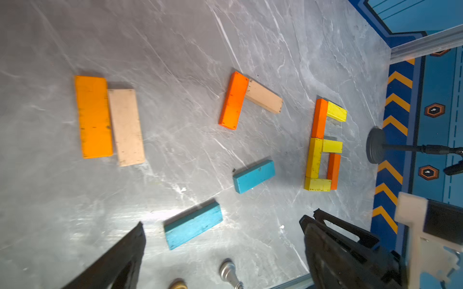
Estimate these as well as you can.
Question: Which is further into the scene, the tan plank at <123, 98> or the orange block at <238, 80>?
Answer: The orange block

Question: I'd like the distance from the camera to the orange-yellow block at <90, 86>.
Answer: 18.4 centimeters

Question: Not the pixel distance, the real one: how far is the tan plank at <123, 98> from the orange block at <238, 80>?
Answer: 17.4 centimeters

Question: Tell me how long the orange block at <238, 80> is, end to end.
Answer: 9.0 centimeters

